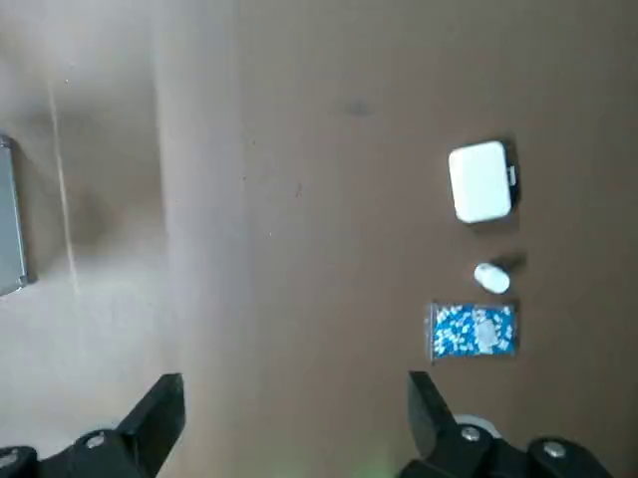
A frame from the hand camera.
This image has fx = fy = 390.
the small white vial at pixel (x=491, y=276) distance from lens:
56.8cm
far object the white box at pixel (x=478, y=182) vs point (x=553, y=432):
Point (x=553, y=432)
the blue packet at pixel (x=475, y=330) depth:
61.5cm
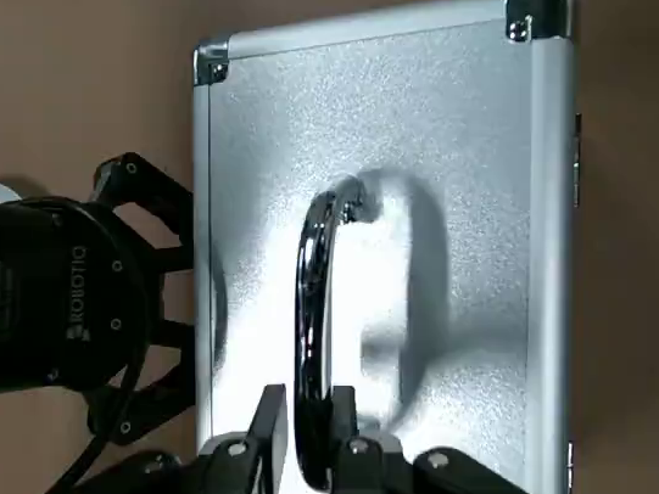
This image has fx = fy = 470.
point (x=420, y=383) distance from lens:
17.2cm
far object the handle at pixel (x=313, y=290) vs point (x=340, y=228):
Point (x=340, y=228)
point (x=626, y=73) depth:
28.0cm
